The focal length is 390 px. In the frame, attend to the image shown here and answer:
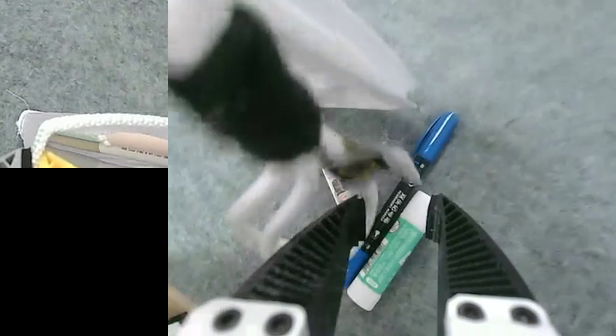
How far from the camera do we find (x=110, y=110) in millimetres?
346

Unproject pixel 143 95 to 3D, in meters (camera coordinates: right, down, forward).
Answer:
(0.053, 0.010, 0.363)

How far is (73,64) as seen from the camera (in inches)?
13.64

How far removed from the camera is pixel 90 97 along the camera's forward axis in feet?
1.126

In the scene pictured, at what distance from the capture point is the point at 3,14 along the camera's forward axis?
0.337 metres

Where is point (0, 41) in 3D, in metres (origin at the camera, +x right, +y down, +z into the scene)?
(-0.070, -0.036, 0.329)

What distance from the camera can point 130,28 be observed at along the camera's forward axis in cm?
37.9

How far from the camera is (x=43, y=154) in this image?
5.40 inches

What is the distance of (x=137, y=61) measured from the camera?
14.63 inches

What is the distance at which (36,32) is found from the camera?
0.343 meters

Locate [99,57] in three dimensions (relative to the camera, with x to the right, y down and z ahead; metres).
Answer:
(0.014, -0.023, 0.358)

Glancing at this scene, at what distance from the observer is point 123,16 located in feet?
1.248
